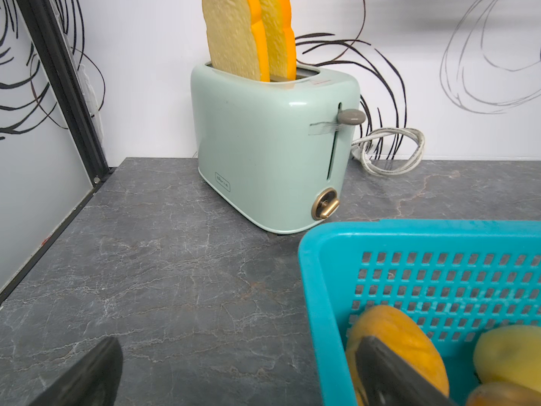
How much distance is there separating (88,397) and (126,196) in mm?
357

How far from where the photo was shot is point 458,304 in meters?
0.21

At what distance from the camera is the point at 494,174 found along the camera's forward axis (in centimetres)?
48.8

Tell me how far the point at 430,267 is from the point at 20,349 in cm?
34.4

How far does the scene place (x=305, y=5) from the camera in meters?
0.40

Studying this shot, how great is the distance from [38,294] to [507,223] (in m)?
0.42

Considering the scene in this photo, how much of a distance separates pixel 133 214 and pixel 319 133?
0.27 meters

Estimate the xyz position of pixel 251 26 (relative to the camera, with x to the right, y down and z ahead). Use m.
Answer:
(-0.021, -0.162, 0.257)

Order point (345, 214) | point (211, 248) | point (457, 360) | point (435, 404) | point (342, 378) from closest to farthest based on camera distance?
point (435, 404) → point (342, 378) → point (457, 360) → point (211, 248) → point (345, 214)

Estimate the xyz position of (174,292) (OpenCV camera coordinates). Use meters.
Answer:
(-0.101, 0.087, 0.251)

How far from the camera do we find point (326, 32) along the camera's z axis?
423 mm

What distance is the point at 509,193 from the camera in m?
0.44

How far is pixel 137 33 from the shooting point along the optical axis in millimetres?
400

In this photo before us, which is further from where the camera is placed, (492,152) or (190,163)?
(492,152)

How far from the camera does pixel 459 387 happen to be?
0.21 meters

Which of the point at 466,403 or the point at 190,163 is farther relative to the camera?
the point at 190,163

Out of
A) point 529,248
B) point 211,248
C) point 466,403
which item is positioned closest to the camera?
point 466,403

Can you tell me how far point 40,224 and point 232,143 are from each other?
319 mm

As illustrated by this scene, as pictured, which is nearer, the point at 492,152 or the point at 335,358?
the point at 335,358

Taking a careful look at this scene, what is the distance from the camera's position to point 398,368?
79 millimetres

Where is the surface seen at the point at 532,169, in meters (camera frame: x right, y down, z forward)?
(0.447, -0.052, 0.506)

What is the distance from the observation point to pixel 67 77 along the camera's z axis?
1.234 feet

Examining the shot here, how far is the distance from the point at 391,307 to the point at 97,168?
51.1 cm
